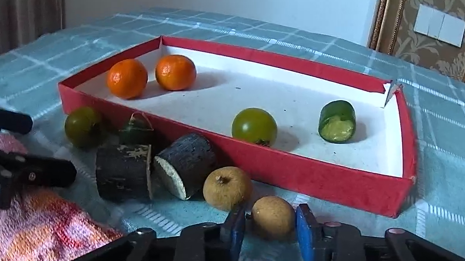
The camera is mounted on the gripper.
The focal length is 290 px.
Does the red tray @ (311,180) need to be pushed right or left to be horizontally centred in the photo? left
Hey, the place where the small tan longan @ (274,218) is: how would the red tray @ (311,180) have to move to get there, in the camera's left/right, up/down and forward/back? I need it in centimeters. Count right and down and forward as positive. -2.5, 1.1, -5.0
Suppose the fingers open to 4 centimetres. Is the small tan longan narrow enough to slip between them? Yes
